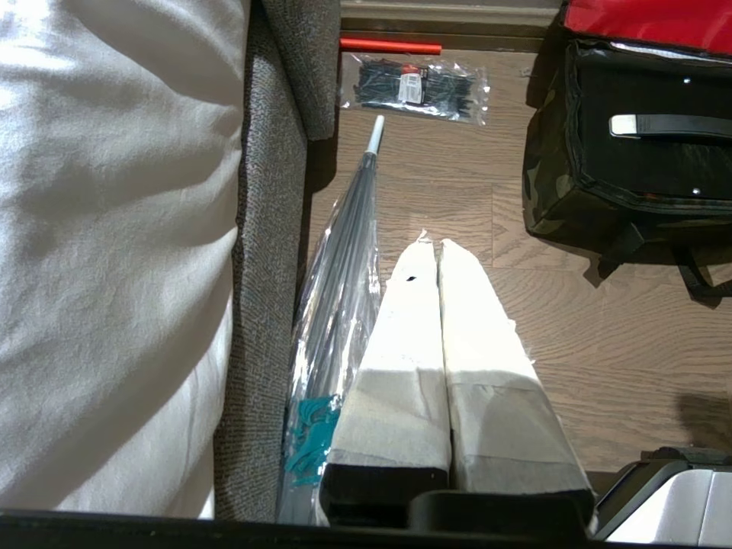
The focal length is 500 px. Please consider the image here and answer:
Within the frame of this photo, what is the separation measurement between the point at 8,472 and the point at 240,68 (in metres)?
0.312

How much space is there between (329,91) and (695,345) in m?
0.601

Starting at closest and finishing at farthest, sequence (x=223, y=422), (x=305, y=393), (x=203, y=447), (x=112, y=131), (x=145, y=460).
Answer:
(x=112, y=131)
(x=145, y=460)
(x=203, y=447)
(x=223, y=422)
(x=305, y=393)

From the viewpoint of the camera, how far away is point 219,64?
12.88 inches

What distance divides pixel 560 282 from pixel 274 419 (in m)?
0.442

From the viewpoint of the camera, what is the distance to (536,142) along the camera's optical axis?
2.307ft

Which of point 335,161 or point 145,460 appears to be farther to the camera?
point 335,161

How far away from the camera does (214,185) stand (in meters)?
0.325

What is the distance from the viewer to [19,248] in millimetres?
169

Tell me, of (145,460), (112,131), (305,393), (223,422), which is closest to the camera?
(112,131)

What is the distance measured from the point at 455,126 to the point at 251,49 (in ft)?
1.362

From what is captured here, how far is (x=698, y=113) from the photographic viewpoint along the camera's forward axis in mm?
598

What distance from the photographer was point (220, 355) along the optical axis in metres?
0.334

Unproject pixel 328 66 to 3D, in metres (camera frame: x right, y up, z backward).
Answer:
(-0.045, 0.242, -0.579)

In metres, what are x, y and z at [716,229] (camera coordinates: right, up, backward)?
(0.443, 0.056, -0.602)

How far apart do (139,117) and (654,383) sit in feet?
2.270

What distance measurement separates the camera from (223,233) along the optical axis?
0.352 m

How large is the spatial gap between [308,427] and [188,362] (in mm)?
311

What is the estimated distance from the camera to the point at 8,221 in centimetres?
16.6

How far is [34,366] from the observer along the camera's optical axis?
0.172 meters

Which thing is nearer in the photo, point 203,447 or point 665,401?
point 203,447

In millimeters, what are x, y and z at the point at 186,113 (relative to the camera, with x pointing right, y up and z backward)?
(-102, 92, -285)

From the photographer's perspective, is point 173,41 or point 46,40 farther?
point 173,41
